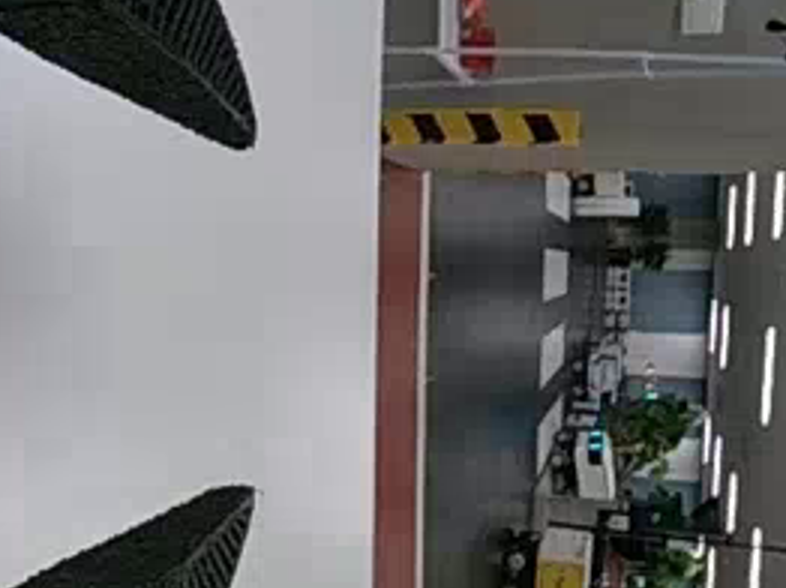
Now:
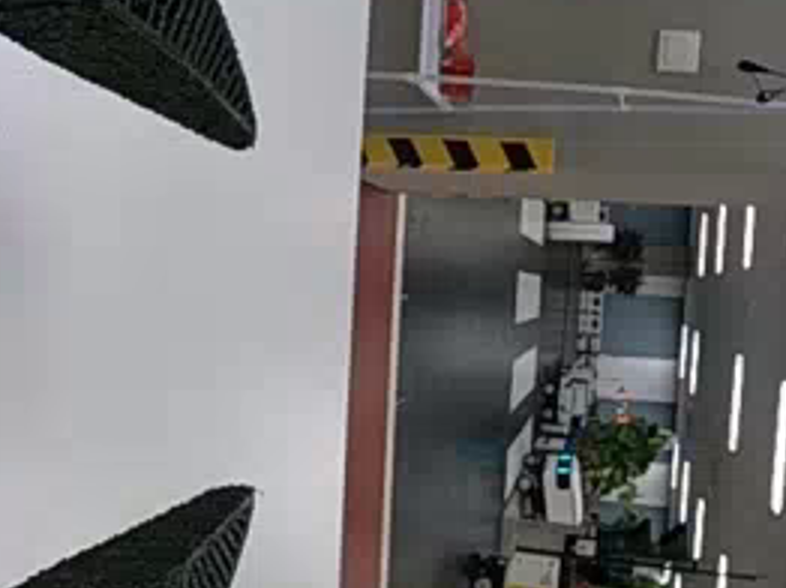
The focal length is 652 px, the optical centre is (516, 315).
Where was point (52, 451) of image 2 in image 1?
[84, 399]
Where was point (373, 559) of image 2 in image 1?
[408, 534]
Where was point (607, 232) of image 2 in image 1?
[633, 206]
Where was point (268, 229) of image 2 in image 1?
[290, 187]
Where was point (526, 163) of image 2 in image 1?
[550, 135]
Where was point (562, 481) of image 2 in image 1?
[593, 457]
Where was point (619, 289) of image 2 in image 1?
[646, 264]
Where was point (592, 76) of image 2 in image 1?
[614, 43]
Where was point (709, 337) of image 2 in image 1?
[739, 310]
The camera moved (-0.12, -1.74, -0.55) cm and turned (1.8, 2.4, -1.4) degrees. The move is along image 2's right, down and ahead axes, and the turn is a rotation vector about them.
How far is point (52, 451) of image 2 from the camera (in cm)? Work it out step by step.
In image 1: (84, 399)
Lens distortion: small
Without the rotation = (84, 399) rotated by (-1.8, -2.4, 1.4) degrees = (39, 411)
Parallax in y = 411 - 451 = -40 px
Pixels from centre = 411 - 315 = 96 px
Depth = (focal length * move down - pixels from centre * move ahead) / parallax = (652 * (-1.74) - 96 * (-0.55)) / (-40) = (-1134.48 - (-52.8)) / (-40) = -1081.68 / (-40) = 27.0 cm
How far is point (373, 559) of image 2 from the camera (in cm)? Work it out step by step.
In image 1: (408, 534)
Lens distortion: small
Without the rotation = (408, 534) rotated by (-1.8, -2.4, 1.4) degrees = (373, 556)
Parallax in y = 556 - 559 = -3 px, too small to triangulate
Depth by eye ≈ 312.9 cm
